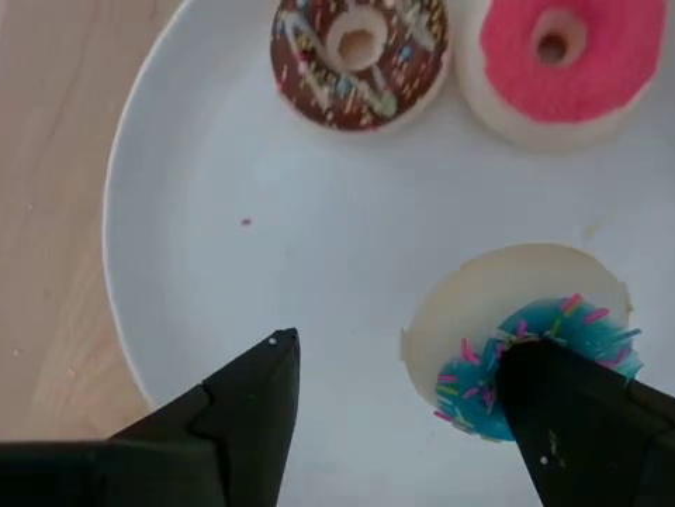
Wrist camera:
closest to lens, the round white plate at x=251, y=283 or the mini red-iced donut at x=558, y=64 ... The mini red-iced donut.
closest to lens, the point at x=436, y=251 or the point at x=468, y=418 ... The point at x=468, y=418.
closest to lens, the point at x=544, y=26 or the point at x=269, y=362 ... The point at x=269, y=362.
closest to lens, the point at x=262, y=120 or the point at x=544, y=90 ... The point at x=544, y=90.
